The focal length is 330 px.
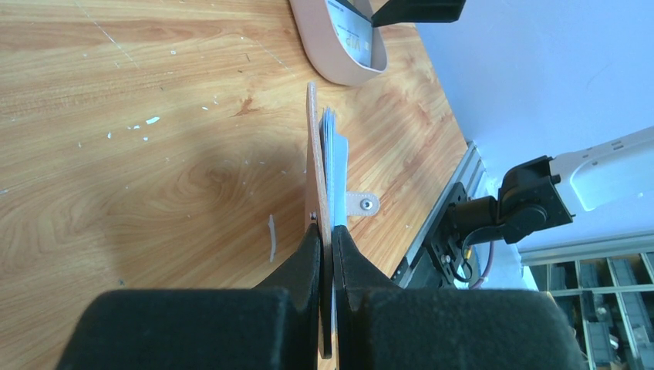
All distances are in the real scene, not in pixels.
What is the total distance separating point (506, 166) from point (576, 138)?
0.446ft

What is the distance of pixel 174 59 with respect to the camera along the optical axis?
21.6 centimetres

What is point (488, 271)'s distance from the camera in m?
0.53

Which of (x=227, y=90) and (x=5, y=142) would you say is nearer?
(x=5, y=142)

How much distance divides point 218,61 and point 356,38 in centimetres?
16.9

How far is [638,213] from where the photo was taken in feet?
2.05

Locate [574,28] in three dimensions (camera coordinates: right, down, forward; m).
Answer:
(0.420, -0.278, 0.572)

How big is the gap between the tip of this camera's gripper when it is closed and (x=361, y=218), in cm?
17.8

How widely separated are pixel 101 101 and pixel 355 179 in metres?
0.22

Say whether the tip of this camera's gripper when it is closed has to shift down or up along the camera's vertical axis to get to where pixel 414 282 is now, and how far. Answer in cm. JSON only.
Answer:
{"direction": "down", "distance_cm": 8.7}

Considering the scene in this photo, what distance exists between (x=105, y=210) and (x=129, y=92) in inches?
2.76

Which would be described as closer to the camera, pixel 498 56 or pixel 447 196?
pixel 447 196

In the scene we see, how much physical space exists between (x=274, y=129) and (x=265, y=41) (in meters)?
0.08

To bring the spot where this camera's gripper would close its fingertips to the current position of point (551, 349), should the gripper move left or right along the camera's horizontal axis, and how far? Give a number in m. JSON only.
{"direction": "right", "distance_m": 0.021}

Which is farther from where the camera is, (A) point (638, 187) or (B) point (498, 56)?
(B) point (498, 56)

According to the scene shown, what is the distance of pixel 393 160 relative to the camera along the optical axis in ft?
1.35

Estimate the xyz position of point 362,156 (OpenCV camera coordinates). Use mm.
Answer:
(31, -35, 359)

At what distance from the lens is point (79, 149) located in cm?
16.1

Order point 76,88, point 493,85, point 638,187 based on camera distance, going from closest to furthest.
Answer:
point 76,88
point 638,187
point 493,85

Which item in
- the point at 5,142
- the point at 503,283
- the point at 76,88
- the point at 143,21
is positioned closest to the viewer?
the point at 5,142

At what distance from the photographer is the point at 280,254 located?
0.24m

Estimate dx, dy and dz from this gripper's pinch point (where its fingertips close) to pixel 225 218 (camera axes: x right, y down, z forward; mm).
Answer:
(-68, 1, 63)

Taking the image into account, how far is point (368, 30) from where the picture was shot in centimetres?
36.9

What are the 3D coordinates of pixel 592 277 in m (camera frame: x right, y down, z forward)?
(2.890, 0.996, 3.658)

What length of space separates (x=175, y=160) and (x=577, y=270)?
4.63m

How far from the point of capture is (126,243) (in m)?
0.17

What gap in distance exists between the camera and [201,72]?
0.23m
